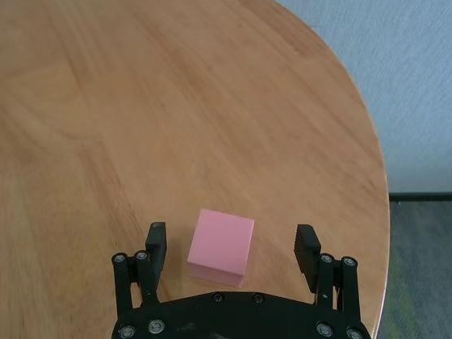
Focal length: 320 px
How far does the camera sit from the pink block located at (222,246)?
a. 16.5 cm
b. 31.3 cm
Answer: a. 16.5 cm
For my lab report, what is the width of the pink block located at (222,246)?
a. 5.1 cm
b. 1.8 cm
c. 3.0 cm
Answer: c. 3.0 cm
